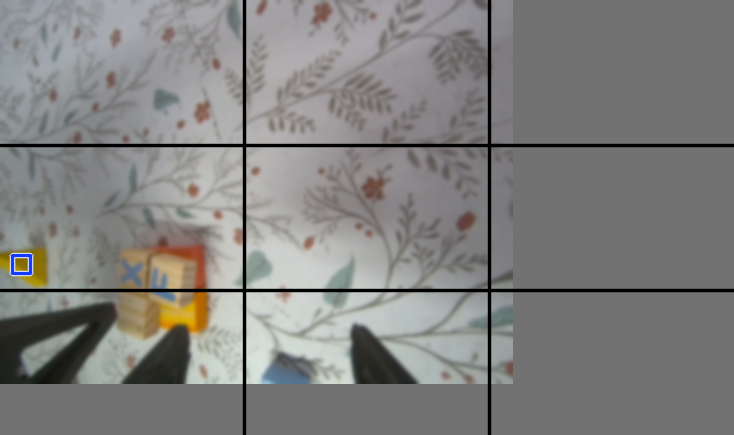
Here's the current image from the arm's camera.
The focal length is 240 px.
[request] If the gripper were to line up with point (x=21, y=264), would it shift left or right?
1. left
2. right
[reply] 1.
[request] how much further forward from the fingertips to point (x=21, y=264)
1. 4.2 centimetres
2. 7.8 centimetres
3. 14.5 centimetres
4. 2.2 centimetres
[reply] 3.
